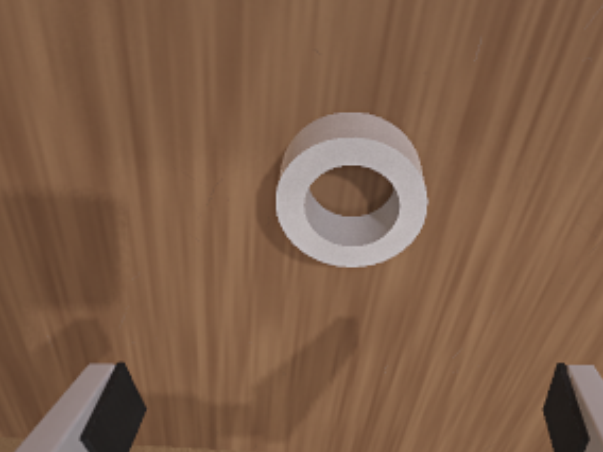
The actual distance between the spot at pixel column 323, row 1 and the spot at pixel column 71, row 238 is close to 130 mm.
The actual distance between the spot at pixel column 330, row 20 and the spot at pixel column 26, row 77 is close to 95 mm.
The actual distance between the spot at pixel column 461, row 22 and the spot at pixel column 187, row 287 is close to 146 mm.
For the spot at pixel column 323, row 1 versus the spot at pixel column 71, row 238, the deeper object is the spot at pixel column 71, row 238.
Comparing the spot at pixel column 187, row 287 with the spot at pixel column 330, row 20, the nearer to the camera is the spot at pixel column 330, row 20.
